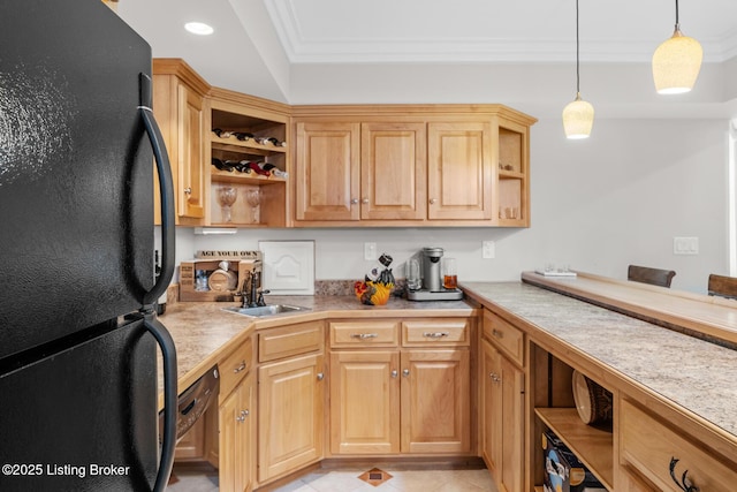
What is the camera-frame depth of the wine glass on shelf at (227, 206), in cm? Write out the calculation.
Edge pixels: (227, 185), (227, 223)
Physical size across the view ≈ 23.9 cm
Size in pixels = 223 - 185 = 38 px
Focal length ≈ 420 px
Depth = focal length × physical size / size in pixels = 420 × 23.9 / 38 = 264.2 cm
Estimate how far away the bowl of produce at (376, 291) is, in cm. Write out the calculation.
Edge pixels: (354, 286), (393, 290)
Physical size across the view ≈ 23.3 cm
Size in pixels = √((393 - 354)² + (290 - 286)²) = 39 px
Depth = focal length × physical size / size in pixels = 420 × 23.3 / 39 = 250.9 cm
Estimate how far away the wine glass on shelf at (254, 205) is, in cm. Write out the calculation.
Edge pixels: (253, 187), (253, 223)
Physical size across the view ≈ 24.1 cm
Size in pixels = 223 - 187 = 36 px
Depth = focal length × physical size / size in pixels = 420 × 24.1 / 36 = 281.2 cm
